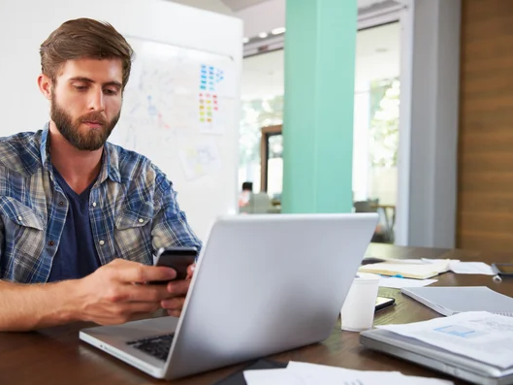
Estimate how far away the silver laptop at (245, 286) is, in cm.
69.3
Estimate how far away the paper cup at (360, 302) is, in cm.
89.6
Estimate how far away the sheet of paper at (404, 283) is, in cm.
136.9
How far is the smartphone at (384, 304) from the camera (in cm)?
107.6
